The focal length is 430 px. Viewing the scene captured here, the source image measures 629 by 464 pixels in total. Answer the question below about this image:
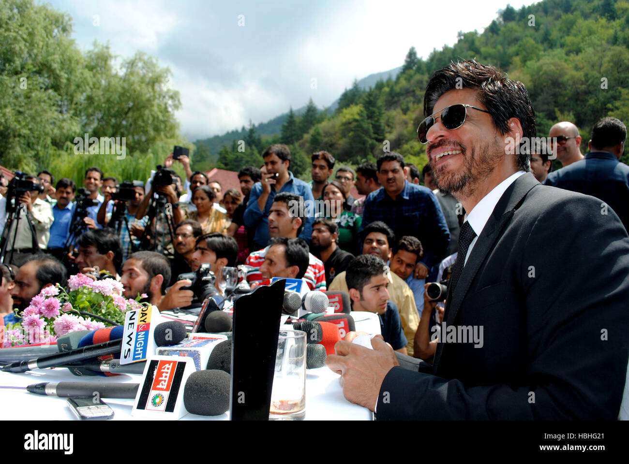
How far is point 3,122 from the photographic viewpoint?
20.0 meters

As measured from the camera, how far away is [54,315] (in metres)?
1.94

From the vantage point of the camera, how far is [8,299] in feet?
10.9

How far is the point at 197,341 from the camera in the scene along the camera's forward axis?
5.20 ft

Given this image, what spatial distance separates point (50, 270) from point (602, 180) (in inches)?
192

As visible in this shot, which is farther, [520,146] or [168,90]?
[168,90]

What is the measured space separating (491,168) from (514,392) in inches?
31.6

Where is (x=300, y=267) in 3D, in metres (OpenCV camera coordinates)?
(-0.12, 0.31, 3.75)

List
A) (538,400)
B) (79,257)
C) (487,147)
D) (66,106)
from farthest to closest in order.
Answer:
(66,106) > (79,257) > (487,147) > (538,400)

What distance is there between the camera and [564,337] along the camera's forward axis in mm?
1038

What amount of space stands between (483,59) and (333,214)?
6804 centimetres

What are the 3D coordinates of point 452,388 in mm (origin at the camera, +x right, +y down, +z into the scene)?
(375, 428, 1166)

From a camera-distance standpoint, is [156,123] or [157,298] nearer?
[157,298]

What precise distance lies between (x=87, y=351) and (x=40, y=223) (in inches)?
244

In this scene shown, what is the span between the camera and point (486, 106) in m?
1.59

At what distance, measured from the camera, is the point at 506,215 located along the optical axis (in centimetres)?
130

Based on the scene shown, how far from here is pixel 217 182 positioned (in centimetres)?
811

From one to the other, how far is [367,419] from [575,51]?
65.1 meters

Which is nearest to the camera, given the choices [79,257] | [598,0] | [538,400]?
[538,400]

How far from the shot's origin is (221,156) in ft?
126

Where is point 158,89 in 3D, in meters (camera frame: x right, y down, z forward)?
(-10.17, -9.29, 27.89)

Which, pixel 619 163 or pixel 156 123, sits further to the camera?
pixel 156 123

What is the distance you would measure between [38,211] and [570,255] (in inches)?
293
